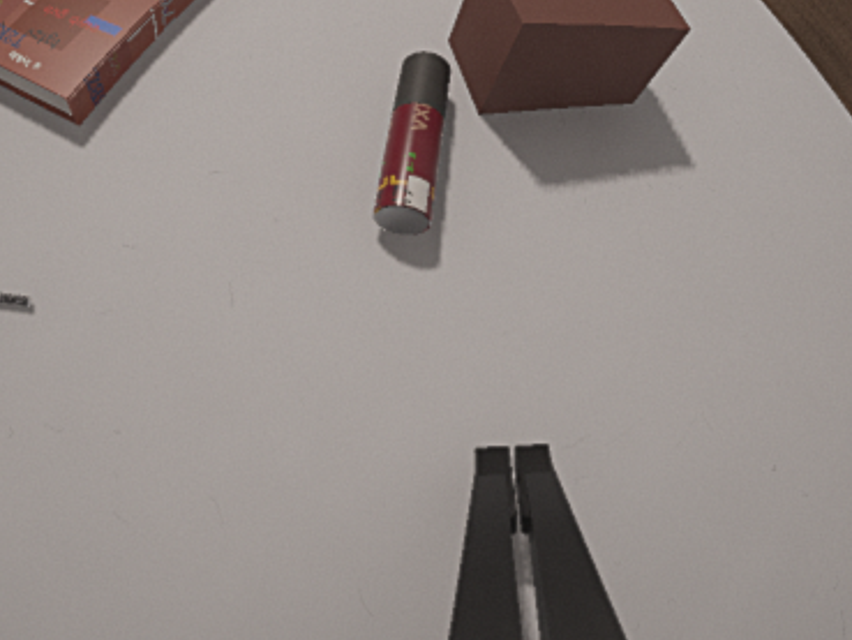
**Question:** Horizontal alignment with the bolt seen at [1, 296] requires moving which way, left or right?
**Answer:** The bolt seen at [1, 296]? left.

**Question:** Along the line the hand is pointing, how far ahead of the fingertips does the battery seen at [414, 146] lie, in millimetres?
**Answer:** About 61 millimetres, forward only.

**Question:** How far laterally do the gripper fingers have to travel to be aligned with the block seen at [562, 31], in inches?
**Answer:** That's 0.8 inches to the right.

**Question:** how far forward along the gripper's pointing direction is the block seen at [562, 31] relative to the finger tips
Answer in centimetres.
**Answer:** 8.2 centimetres.

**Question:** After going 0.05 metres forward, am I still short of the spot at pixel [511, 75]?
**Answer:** Yep

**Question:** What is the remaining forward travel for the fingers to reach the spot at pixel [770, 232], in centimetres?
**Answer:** The spot at pixel [770, 232] is 10.1 centimetres ahead.

